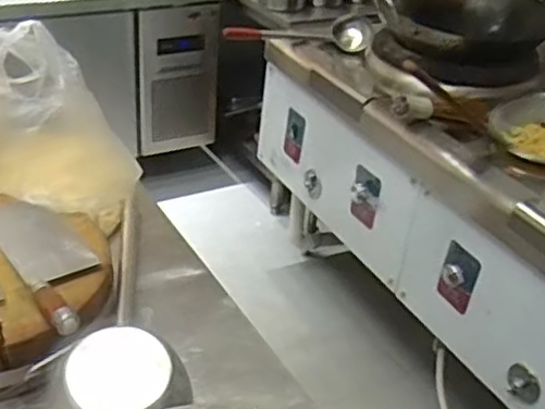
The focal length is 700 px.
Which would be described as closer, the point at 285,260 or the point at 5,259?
the point at 5,259

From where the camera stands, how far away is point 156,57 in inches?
107.71

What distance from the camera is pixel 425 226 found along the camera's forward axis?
164.5cm

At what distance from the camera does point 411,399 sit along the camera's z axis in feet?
6.87

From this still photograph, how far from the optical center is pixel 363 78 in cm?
187.4

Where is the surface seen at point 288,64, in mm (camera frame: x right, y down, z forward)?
(49, -419, 2120)

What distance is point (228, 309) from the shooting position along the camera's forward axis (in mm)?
1089

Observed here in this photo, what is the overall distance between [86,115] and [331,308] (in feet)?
4.43

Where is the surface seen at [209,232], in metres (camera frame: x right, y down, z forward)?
(-0.248, 0.109, 2.770)

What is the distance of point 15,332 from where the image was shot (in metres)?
0.86

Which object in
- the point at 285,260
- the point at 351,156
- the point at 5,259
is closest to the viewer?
the point at 5,259

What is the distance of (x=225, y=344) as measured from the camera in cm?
99.7

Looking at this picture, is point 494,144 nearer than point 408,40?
Yes

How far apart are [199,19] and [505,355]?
6.023 feet

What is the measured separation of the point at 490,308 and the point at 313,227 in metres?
1.11

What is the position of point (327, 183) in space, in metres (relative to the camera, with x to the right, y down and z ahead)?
(0.159, -0.060, 2.014)

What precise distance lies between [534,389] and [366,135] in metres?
0.74

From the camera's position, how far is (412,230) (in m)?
1.69

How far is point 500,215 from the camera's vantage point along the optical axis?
4.628 feet

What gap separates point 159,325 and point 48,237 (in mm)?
208

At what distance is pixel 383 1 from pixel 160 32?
41.48 inches

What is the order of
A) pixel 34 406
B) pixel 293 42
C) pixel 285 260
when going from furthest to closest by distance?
pixel 285 260, pixel 293 42, pixel 34 406

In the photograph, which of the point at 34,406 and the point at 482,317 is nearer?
the point at 34,406
